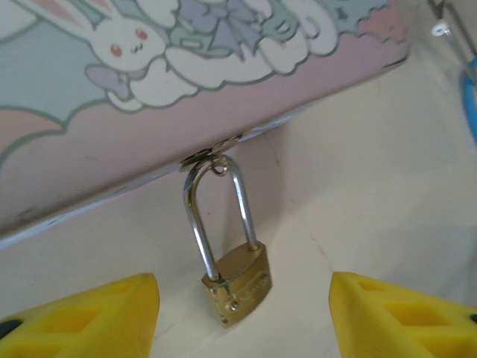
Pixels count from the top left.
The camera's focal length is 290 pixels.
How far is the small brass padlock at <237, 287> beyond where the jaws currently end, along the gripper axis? 0.7 in.
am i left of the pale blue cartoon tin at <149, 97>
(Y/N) N.
